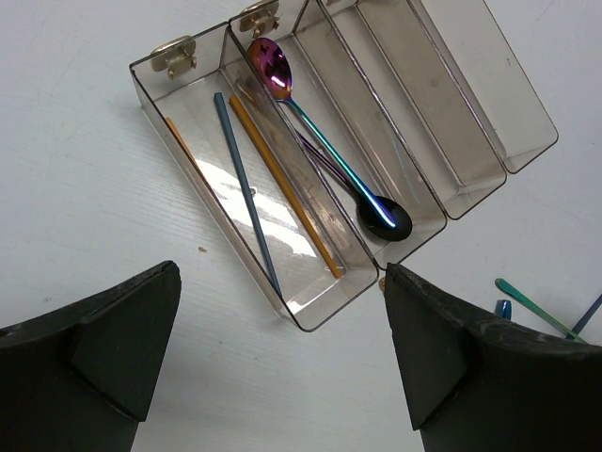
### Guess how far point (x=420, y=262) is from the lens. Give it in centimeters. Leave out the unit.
37.0

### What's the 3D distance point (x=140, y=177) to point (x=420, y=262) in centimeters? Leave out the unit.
27.4

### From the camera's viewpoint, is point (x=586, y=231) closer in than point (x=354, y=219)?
no

